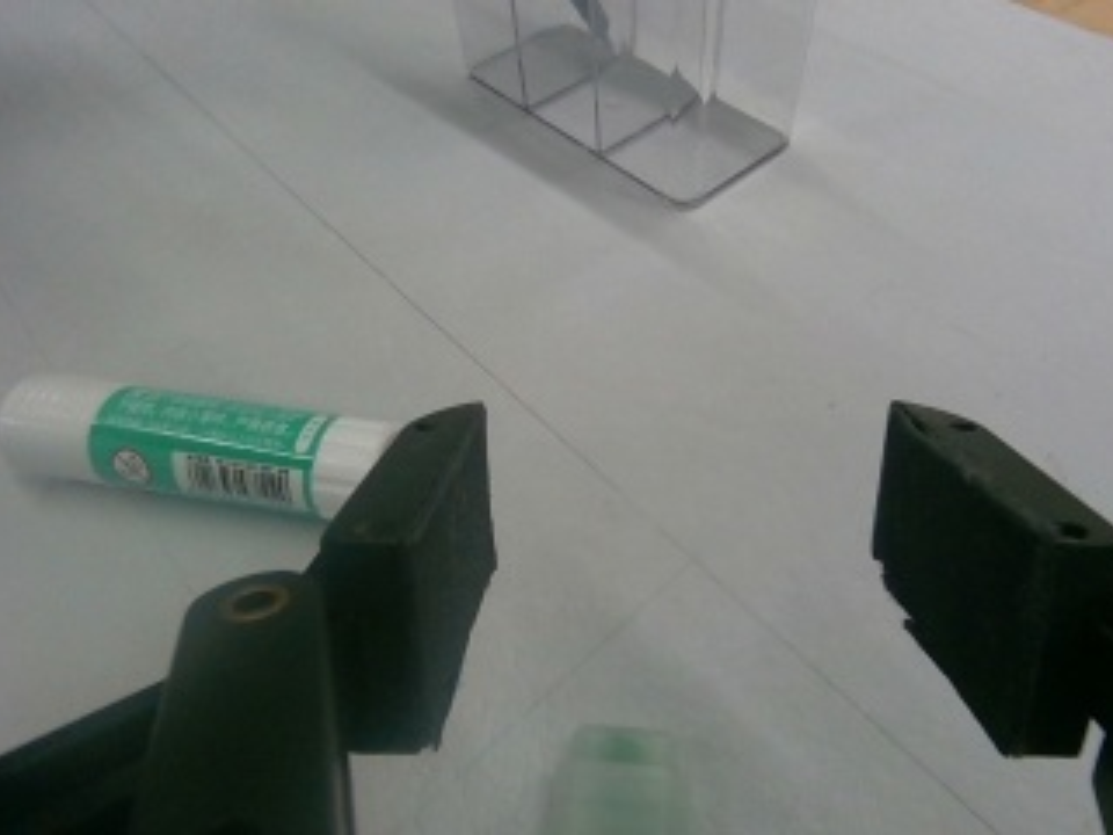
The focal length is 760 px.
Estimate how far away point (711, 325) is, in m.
0.22
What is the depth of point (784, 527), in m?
0.18
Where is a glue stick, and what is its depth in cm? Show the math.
Position in the image: (88, 429)
Opposite edges: (187, 496), (202, 397)
Size in pixels = sqrt((202 - 187)^2 + (496 - 397)^2) = 100 px
Real size ≈ 2.4 cm
Distance from the camera = focal length * real size / size in pixels = 760 * 2.4 / 100 = 18.2 cm
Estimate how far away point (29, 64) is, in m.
0.32
